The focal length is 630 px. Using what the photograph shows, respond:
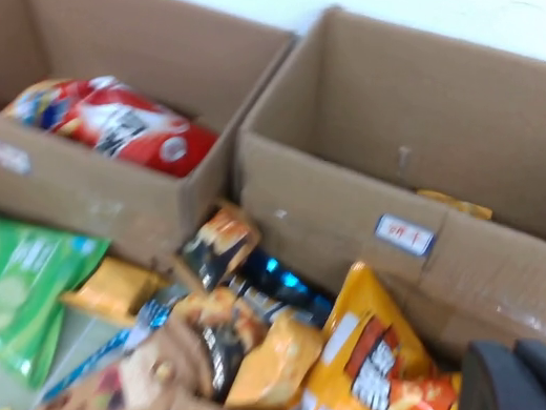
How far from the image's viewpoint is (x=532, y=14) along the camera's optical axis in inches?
19.13

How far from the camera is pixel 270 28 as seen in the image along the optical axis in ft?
1.92

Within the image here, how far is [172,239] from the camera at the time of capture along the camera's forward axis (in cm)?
51.3

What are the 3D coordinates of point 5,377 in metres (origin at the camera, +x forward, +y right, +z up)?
(0.514, -0.220, -0.143)

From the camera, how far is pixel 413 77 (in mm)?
546

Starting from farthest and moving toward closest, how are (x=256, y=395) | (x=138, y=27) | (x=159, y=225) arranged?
(x=138, y=27), (x=159, y=225), (x=256, y=395)

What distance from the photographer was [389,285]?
490mm

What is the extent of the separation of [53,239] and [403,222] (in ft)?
1.01

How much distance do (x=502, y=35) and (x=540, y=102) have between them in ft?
0.20

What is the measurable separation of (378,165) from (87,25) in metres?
0.35

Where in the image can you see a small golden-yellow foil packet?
(456, 204)

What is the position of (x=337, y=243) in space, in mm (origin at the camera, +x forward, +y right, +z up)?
(476, 49, -29)

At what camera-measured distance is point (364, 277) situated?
484 millimetres

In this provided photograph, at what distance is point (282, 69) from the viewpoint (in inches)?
19.61

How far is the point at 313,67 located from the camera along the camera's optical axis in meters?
0.55

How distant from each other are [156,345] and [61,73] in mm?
425

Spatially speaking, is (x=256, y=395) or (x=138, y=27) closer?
(x=256, y=395)

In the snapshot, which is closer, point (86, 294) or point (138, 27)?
point (86, 294)
